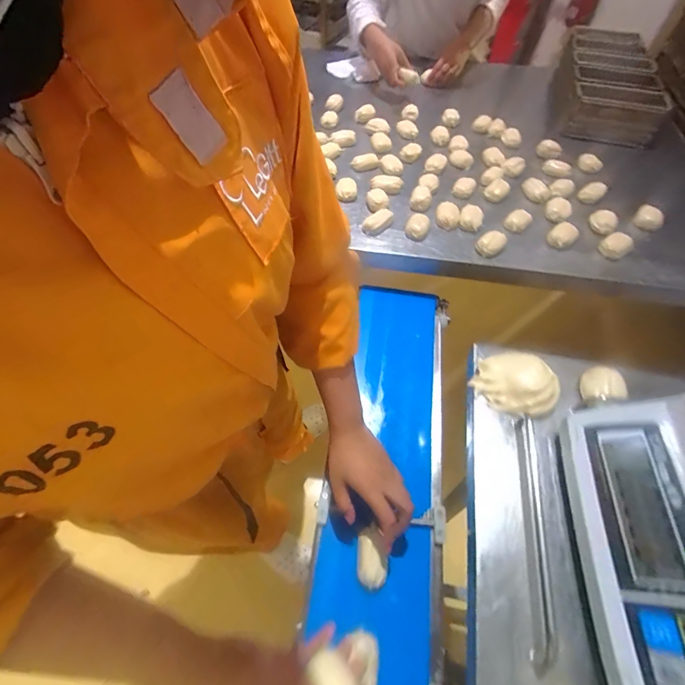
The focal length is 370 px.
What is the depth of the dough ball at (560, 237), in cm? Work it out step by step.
Opposite edges: (573, 224), (551, 247)
Real size ≈ 6.1 cm
Apparent size = √((573 − 551)² + (247 − 224)²) = 32 px
Distance = focal length × real size ÷ apparent size = 370 × 6.1 ÷ 32 = 70.5 cm
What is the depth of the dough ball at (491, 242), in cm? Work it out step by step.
Opposite edges: (475, 244), (506, 244)
Real size ≈ 5.8 cm
Apparent size = 506 − 475 = 31 px
Distance = focal length × real size ÷ apparent size = 370 × 5.8 ÷ 31 = 69.2 cm
